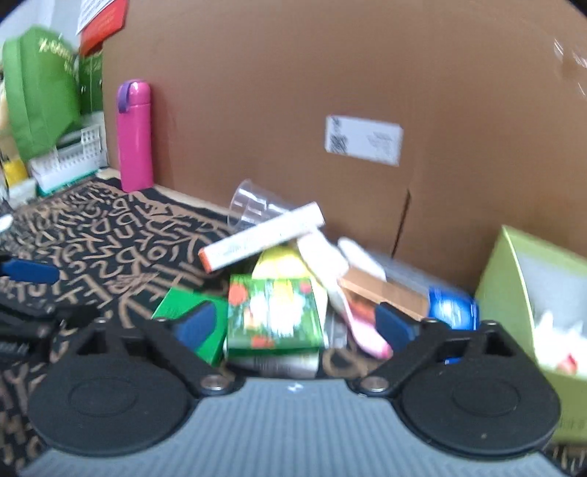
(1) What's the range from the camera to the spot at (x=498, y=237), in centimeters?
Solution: 22.8
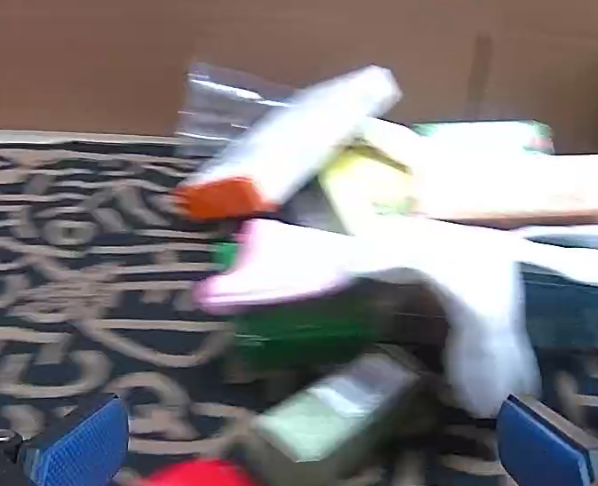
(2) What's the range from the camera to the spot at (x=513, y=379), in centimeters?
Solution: 20.8
